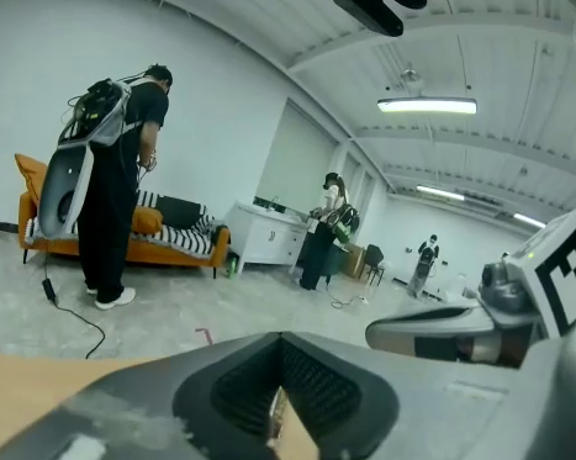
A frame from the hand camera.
Can you estimate how far the point at (336, 311) is from the point at (275, 96) in feet?
Around 9.1 feet
If I drew a straight line from the point at (254, 248) to the point at (216, 131), how long would it be in feet?
Around 4.6 feet
Which one is more distant from the lens: the point at (270, 278) or the point at (357, 178)?
The point at (357, 178)
distance camera the point at (336, 311)
Answer in feet.
Around 6.2 feet
Give me the range from the camera to the point at (216, 131). Answer in feet.
Around 6.1 feet
Compare the depth of the point at (345, 336) and the point at (275, 96). Which is farther?
The point at (275, 96)
I'm checking: the point at (254, 248) further than 4.9 feet from the camera? True or false?
True
